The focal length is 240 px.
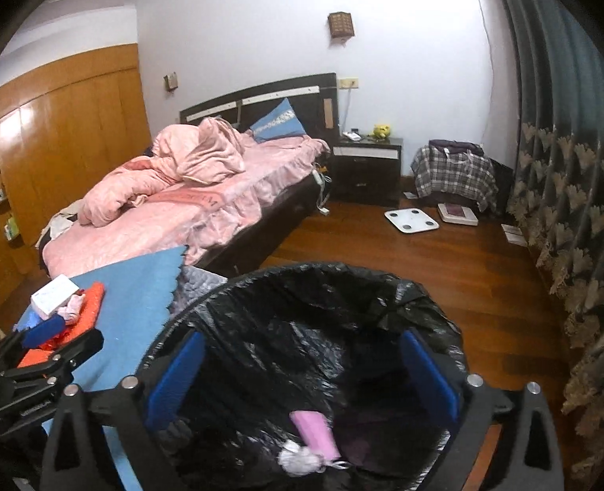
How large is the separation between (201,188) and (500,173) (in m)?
1.91

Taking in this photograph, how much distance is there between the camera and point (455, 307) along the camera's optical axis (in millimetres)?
842

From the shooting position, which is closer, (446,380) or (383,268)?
(446,380)

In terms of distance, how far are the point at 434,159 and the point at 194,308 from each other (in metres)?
1.68

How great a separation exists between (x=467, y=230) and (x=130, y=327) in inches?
66.34

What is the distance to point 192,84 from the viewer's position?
7.113 ft

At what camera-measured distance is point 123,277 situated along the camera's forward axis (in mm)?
398

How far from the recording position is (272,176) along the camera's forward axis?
1.26 meters

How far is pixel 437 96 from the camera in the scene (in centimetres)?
137.0

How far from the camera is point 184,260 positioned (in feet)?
1.46

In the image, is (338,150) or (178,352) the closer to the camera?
(178,352)

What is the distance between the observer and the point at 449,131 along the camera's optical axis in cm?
146.4

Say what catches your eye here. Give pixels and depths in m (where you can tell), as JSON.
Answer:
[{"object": "wooden floor", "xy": [420, 260], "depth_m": 1.133}, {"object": "dark nightstand", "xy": [366, 169], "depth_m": 1.587}, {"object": "crumpled white wad", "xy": [299, 462], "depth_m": 0.224}, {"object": "white scale", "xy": [410, 220], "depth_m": 1.454}, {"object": "wooden wardrobe", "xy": [64, 129]}, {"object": "black-lined trash bin", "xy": [384, 292], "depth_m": 0.269}]

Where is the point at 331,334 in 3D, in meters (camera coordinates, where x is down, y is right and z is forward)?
(0.129, 0.043, 0.338)

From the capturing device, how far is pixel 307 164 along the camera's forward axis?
1549 mm

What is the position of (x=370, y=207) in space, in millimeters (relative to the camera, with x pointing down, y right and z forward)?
(-272, 487, 1680)

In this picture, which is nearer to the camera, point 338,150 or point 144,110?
point 338,150

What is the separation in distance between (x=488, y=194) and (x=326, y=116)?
1.39m
